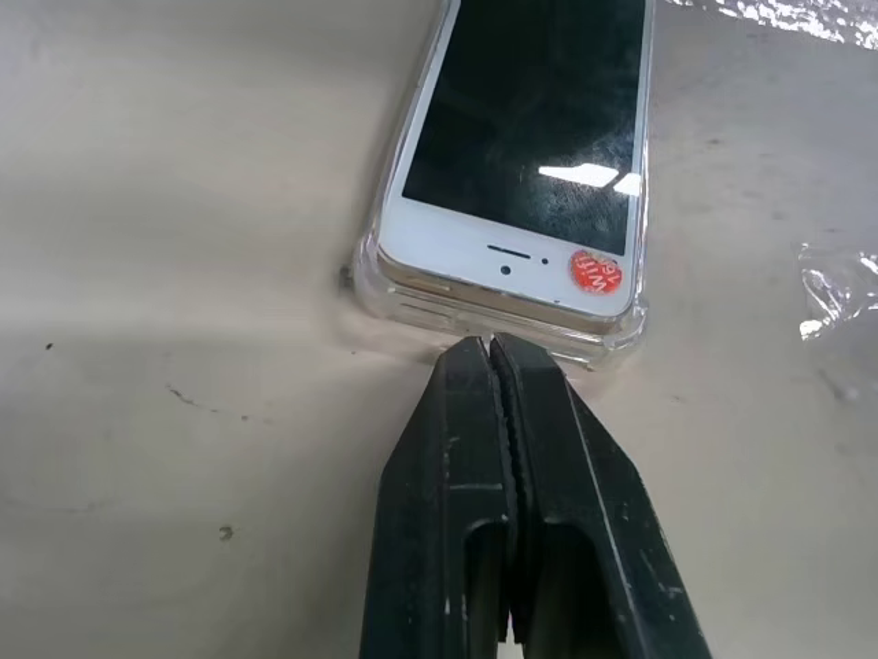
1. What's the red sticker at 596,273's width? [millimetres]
11 mm
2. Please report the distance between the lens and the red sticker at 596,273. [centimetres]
I'd estimate 11.5 cm.
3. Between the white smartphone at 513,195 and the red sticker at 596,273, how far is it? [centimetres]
About 2.5 cm.
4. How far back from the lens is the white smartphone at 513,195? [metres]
It's roughly 0.120 m from the lens.
